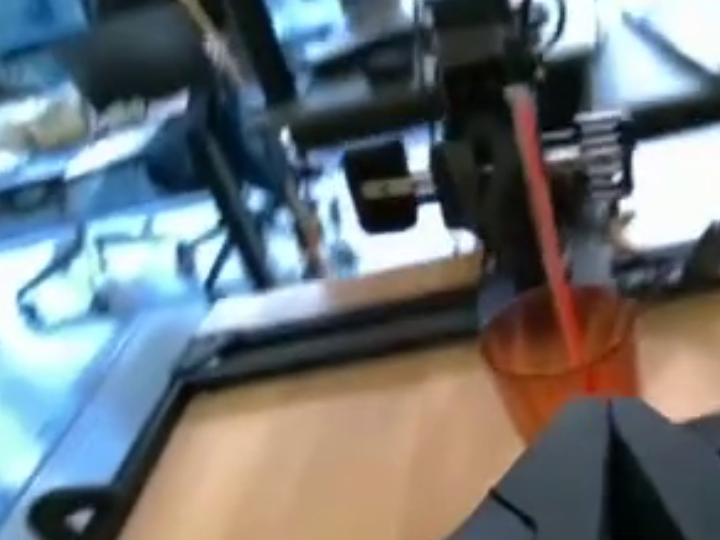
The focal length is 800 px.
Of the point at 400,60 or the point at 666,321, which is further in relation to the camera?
the point at 400,60

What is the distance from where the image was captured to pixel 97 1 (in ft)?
8.280

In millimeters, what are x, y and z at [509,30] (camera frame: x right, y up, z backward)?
(94, 149, -492)

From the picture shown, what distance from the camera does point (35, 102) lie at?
216.5 cm

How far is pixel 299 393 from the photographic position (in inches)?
30.12

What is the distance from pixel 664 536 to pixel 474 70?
0.455 m

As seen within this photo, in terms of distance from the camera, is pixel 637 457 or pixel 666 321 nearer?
pixel 637 457

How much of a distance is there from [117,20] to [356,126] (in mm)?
1391

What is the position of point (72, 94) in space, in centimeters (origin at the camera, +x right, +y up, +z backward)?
(-70.8, 44.1, -220.1)

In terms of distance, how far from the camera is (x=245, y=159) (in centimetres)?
238.0

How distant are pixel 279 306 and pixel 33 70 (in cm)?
270.1

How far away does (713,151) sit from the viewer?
35.83 inches

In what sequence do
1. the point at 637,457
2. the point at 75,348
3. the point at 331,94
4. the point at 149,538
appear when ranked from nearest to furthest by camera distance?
the point at 637,457 → the point at 149,538 → the point at 331,94 → the point at 75,348

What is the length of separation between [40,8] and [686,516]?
354.3cm

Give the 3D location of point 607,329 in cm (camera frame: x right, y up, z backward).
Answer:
(14.4, -3.4, -44.7)

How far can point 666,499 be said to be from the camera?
68 mm

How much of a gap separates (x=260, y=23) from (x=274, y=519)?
2.064ft

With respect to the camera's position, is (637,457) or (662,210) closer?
(637,457)

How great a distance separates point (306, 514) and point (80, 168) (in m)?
1.395

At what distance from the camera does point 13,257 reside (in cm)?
359.6

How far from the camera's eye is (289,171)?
1.114 meters

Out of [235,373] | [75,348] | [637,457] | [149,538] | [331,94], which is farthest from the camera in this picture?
[75,348]

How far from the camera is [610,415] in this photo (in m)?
0.092
